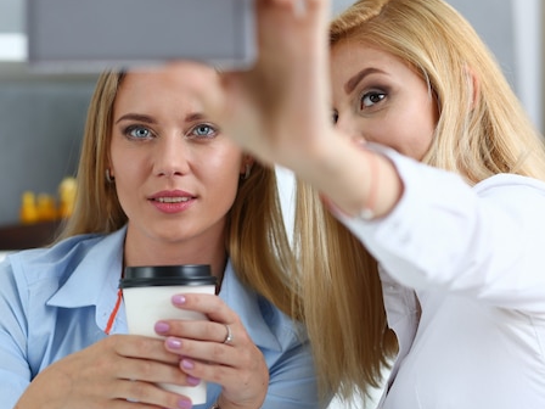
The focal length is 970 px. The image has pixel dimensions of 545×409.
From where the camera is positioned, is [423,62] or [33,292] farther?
[33,292]

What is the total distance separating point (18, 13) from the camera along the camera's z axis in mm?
2922

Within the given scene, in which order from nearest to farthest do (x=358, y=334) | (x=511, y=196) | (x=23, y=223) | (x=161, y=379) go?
(x=511, y=196) < (x=161, y=379) < (x=358, y=334) < (x=23, y=223)

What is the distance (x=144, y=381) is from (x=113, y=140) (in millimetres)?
513

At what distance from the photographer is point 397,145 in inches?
53.1

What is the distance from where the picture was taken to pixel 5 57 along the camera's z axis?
8.02 feet

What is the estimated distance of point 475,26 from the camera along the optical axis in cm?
316

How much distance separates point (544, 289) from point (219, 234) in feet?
2.65

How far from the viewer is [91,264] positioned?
5.37 feet

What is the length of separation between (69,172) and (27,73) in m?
0.34

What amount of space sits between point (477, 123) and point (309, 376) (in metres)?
0.52

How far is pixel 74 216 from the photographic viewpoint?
183cm

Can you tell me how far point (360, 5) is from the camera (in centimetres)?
147

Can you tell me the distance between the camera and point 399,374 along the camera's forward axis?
4.26ft

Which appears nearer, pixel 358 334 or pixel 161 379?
pixel 161 379

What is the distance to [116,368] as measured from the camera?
125 cm

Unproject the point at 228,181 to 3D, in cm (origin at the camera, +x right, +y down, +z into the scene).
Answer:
(-7, -4, 157)

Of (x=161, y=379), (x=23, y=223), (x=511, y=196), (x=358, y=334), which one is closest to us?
(x=511, y=196)

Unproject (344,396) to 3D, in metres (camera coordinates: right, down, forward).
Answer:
(0.12, 0.31, 1.59)

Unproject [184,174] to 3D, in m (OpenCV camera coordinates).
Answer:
(-0.14, -0.05, 1.52)

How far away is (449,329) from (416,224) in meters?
0.39

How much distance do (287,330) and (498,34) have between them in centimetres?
185

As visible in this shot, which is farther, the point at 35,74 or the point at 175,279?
the point at 35,74
